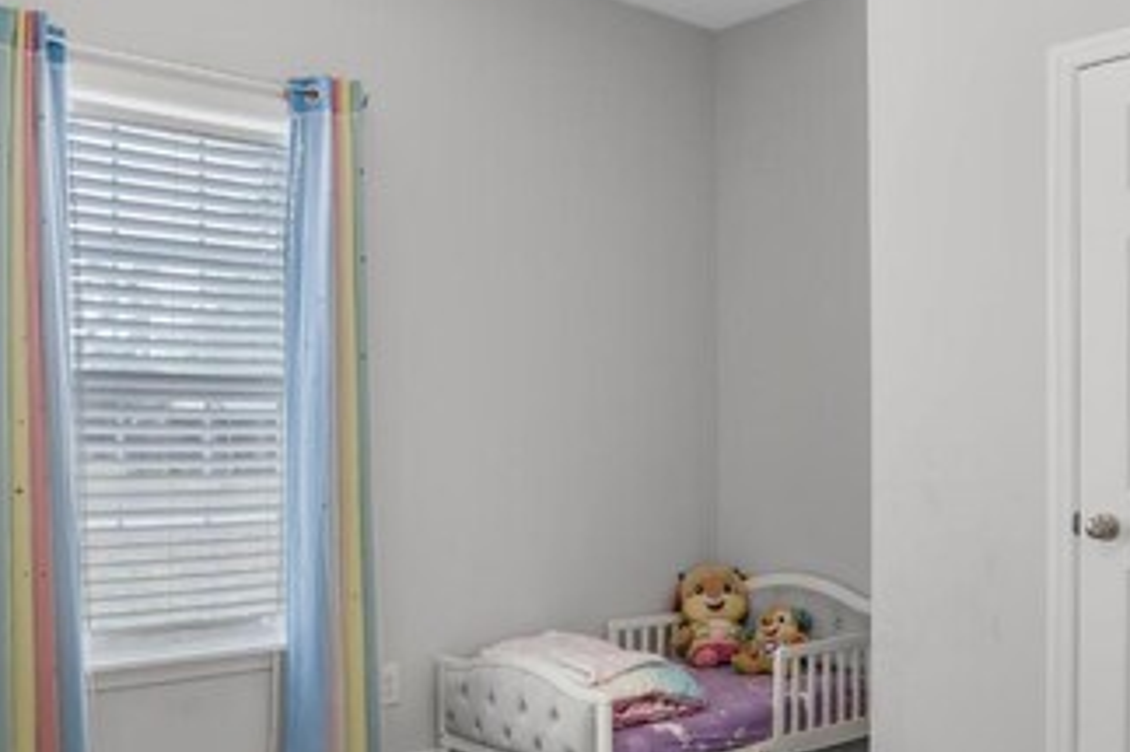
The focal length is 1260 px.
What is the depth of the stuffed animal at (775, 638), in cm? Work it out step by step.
Edge pixels: (736, 671), (803, 609)
Real span ~ 32.5 cm
Apparent span = sqrt((803 - 736)**2 + (671 - 609)**2) = 91 px
Depth = focal length * real span / apparent span = 1260 * 32.5 / 91 = 450.0 cm
